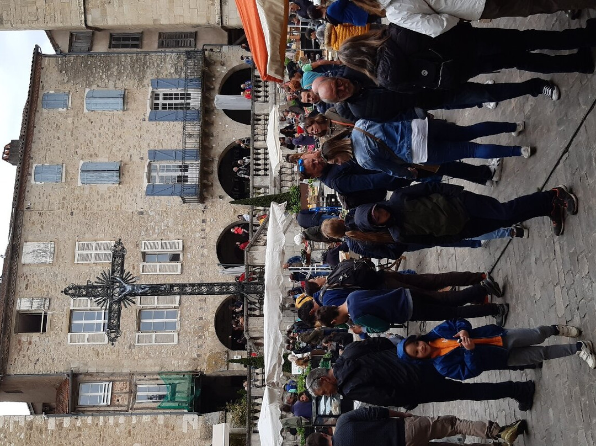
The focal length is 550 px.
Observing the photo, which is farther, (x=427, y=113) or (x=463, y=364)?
(x=427, y=113)

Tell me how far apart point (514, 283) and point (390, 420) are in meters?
2.27

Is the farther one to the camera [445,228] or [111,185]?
[111,185]

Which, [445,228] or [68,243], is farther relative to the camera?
[68,243]

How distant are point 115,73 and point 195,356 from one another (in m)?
11.2

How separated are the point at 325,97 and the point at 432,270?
5.05 metres

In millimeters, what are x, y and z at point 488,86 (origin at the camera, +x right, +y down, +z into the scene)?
(1997, -1425, 5789)

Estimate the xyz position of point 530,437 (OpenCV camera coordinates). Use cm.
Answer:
(248, 230, 591)

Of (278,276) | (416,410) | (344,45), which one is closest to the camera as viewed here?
(344,45)

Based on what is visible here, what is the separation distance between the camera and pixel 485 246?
25.7 ft

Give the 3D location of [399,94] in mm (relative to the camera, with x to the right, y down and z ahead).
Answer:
(1043, -1328, 5695)

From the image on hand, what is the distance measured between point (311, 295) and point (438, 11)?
511cm

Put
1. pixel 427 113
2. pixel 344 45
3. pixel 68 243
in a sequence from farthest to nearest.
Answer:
pixel 68 243, pixel 427 113, pixel 344 45

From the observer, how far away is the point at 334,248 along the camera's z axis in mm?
10656

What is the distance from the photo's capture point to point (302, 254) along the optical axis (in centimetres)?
1517

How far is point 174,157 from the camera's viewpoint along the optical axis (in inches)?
822

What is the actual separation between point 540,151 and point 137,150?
1741 centimetres

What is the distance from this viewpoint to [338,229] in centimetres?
686

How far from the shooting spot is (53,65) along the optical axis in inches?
845

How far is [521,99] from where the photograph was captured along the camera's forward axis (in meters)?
6.99

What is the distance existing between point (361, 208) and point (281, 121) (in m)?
11.7

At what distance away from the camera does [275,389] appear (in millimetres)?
11500

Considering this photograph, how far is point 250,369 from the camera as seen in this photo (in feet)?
60.4
